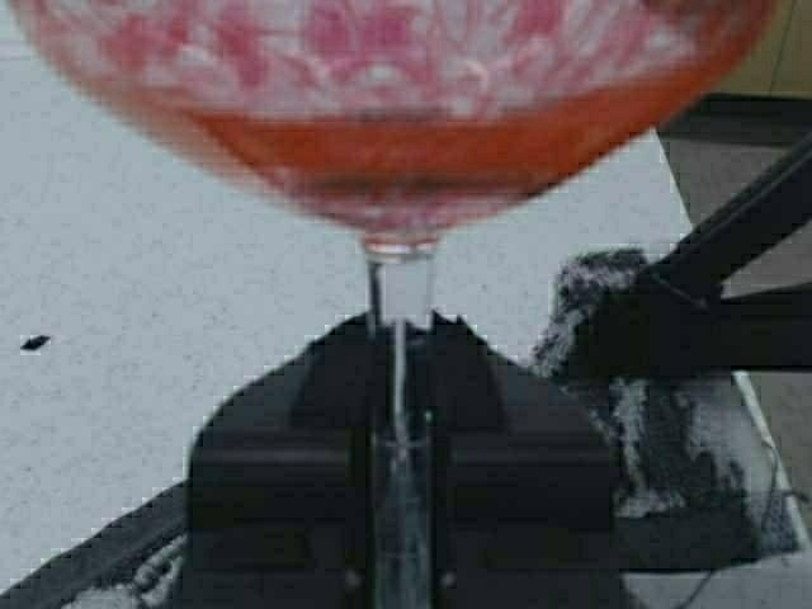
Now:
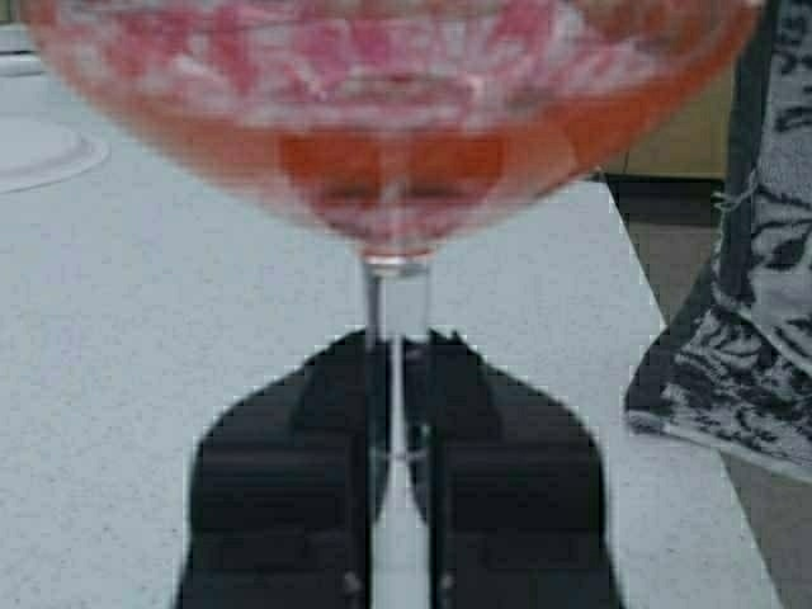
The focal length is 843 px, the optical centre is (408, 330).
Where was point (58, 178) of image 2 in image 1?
out of view
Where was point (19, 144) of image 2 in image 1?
out of view
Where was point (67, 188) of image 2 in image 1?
out of view
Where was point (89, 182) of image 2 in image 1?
out of view
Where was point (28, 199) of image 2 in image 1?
out of view
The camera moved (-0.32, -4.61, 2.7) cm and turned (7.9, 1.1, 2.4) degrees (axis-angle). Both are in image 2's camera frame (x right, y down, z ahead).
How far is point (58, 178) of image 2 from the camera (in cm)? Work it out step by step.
Same point in image 1: out of view, so can't triangulate
Depth ≈ 59.1 cm
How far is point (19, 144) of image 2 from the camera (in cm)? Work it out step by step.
Same point in image 1: out of view, so can't triangulate
Depth ≈ 65.8 cm
